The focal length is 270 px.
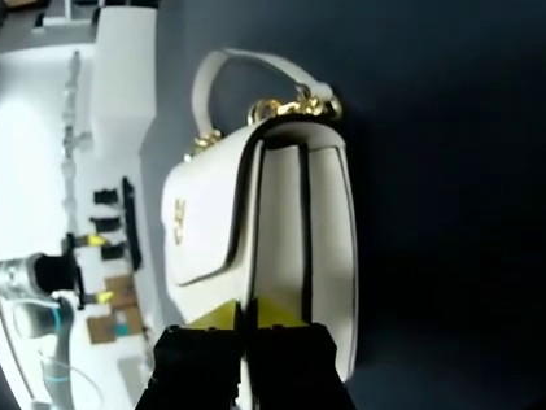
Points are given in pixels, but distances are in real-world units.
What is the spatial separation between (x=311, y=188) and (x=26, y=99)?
341.3cm

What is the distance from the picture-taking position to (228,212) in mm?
116

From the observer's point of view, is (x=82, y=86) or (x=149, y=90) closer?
(x=149, y=90)

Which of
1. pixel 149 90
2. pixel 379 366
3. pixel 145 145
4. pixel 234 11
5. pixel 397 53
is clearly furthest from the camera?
pixel 145 145

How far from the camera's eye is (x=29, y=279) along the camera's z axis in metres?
0.33

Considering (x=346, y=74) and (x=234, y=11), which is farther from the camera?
(x=234, y=11)

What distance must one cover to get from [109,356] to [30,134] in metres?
2.56

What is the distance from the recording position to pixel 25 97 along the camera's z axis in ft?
6.28

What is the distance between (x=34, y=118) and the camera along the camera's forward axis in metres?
1.99

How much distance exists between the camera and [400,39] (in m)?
0.10

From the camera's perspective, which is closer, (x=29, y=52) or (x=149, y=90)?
(x=149, y=90)

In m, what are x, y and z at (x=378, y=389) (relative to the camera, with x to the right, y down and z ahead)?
(0.061, 0.101, 0.119)

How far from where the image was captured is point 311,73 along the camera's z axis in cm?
14.4

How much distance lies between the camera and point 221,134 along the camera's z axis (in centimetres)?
25.4

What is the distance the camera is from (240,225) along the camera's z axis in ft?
0.38

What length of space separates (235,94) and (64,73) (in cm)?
327.1

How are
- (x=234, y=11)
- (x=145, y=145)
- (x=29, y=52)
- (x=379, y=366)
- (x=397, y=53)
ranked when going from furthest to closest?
(x=29, y=52) → (x=145, y=145) → (x=234, y=11) → (x=379, y=366) → (x=397, y=53)

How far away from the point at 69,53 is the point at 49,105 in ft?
2.30

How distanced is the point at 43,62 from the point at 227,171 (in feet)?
11.73

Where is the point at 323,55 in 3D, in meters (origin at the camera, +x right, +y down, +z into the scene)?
(0.030, -0.082, 0.135)

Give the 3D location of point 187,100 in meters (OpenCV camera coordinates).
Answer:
(-0.112, -0.139, 0.334)

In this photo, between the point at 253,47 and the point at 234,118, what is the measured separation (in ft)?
0.21

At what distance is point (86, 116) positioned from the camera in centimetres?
228.1
